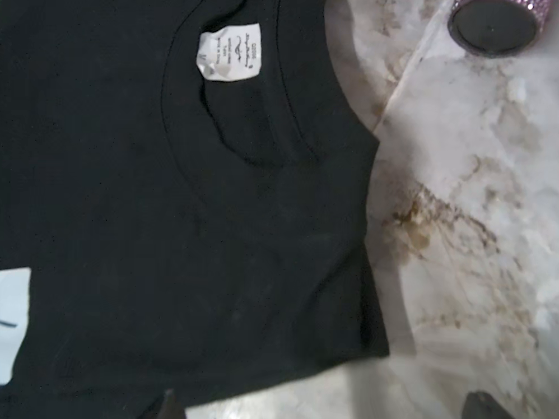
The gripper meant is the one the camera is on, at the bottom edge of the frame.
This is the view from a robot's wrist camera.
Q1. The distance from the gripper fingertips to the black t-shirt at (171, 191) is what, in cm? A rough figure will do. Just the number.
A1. 11

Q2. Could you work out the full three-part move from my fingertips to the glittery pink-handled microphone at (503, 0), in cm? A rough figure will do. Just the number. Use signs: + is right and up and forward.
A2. (7, 9, 9)

